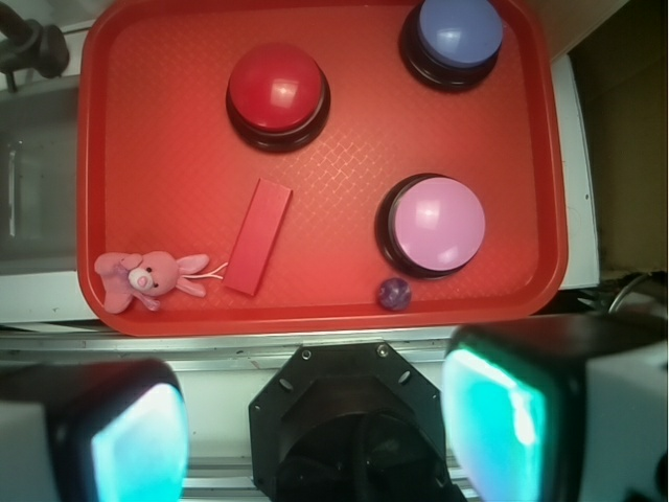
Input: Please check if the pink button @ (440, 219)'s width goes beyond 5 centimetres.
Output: Yes.
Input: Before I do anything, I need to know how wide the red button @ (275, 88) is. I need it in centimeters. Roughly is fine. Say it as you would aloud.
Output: Seven centimetres.
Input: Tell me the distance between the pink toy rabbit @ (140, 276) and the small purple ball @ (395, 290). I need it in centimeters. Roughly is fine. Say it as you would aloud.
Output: Nineteen centimetres.
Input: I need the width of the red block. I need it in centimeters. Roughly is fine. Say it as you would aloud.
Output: Three centimetres.
